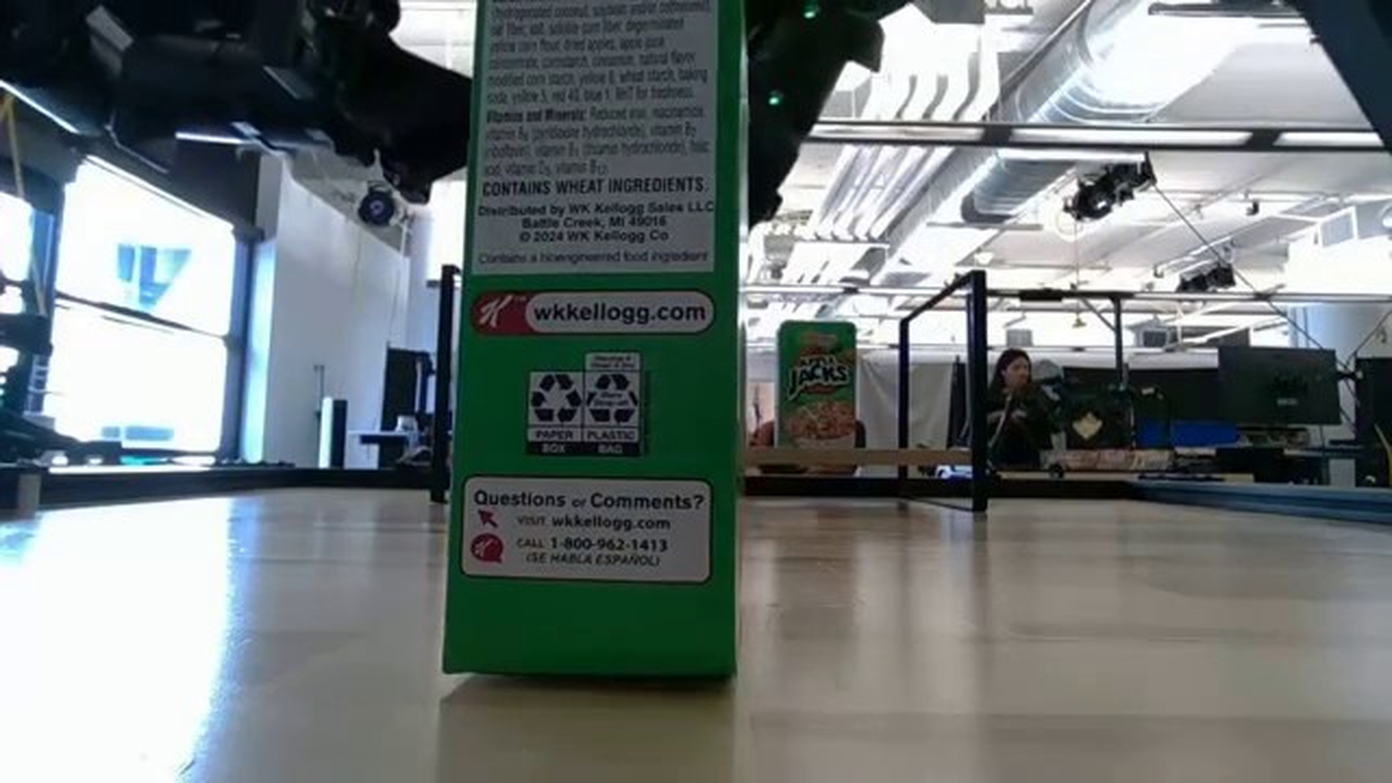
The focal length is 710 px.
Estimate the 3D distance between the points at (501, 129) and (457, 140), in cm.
2.8
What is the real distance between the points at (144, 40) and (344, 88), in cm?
13.4
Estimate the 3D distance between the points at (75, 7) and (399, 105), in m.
0.175
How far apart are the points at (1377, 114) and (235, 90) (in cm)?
64.1
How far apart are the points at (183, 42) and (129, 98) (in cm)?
4.4
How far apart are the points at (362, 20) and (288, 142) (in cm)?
9.5
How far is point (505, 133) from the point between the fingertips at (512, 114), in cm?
2.2
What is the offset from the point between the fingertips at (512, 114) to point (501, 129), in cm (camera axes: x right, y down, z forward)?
-1.2, 0.2, 2.0
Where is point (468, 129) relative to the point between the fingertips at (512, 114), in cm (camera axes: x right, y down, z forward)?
-3.2, 0.1, 2.2
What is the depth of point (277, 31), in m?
0.319
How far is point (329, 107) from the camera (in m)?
0.388
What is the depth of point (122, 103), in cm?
39.1
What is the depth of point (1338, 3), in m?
0.400
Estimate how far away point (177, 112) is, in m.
0.394
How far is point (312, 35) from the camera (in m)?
0.340
